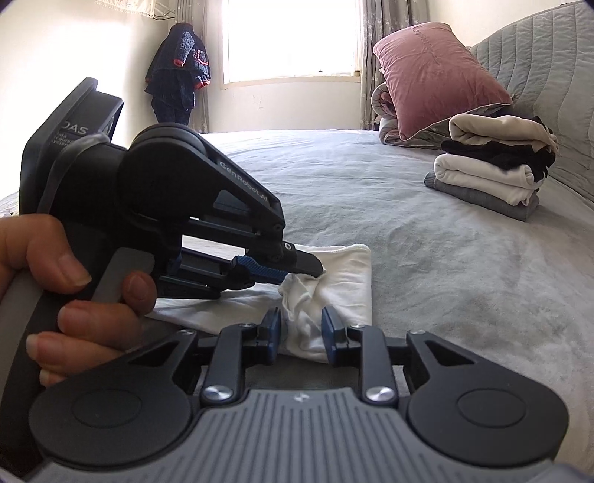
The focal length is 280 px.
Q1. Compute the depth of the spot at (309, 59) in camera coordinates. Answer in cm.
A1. The camera is 235.3 centimeters from the spot at (309, 59).

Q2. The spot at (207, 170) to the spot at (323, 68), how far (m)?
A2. They're about 2.907 meters apart.

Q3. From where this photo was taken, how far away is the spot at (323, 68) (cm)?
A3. I'd estimate 238.4 centimeters.

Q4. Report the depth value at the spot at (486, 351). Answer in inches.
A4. The depth is 5.1 inches.

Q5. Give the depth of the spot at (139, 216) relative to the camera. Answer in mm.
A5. 106 millimeters or so.

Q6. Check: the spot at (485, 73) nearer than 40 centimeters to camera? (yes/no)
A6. No

